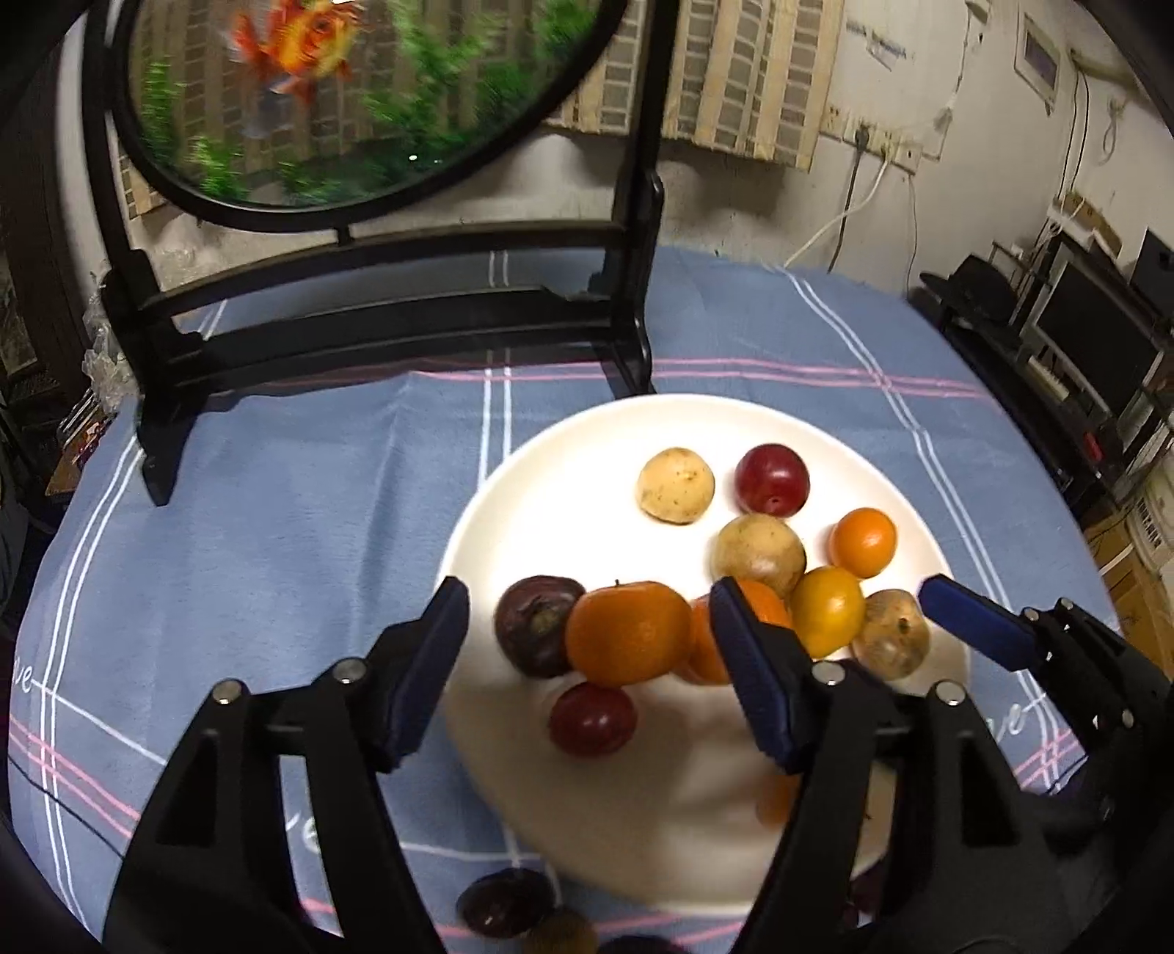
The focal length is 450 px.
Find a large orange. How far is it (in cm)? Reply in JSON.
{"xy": [624, 638], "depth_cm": 13.0}
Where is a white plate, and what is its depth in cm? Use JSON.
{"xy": [513, 470], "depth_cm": 20.8}
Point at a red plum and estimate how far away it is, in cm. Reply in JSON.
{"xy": [591, 720], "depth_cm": 13.7}
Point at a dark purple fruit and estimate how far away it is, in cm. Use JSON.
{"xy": [531, 624], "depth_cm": 16.3}
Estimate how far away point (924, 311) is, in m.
0.94
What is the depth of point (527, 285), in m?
0.26
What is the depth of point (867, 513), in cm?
19.8
